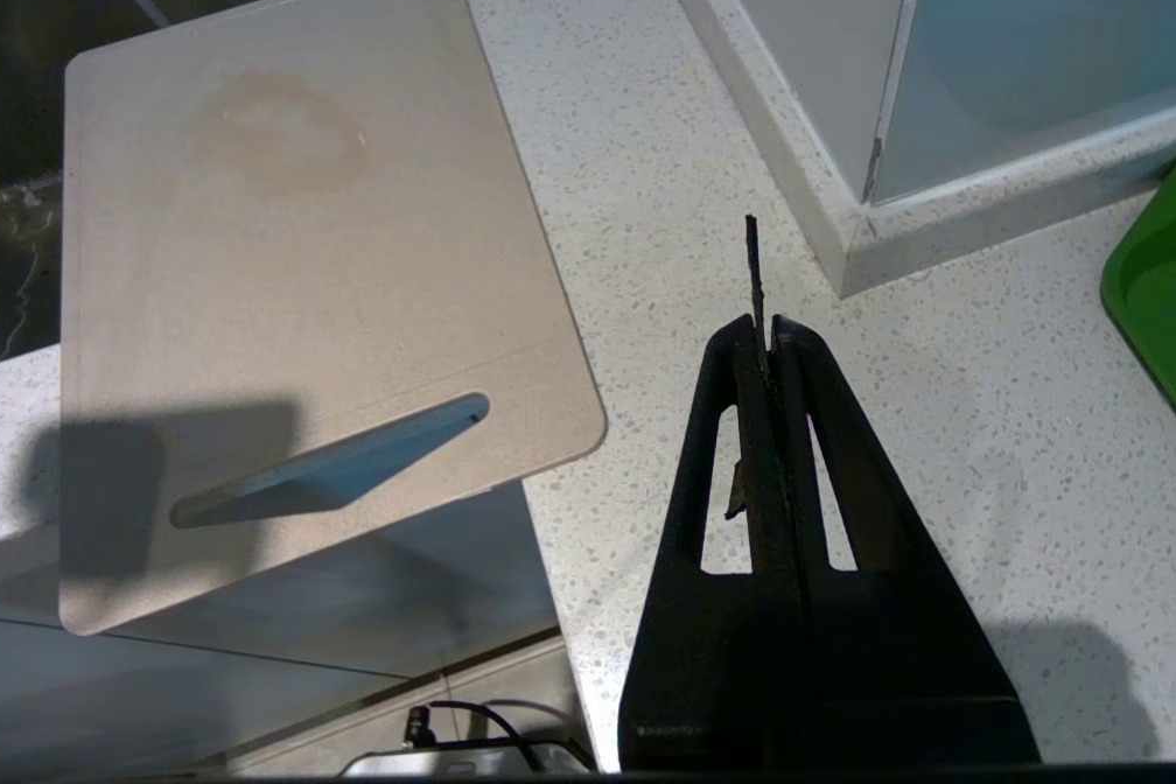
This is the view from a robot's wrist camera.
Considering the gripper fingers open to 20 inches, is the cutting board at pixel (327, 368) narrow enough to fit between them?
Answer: yes
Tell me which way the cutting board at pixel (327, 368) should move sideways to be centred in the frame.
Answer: right
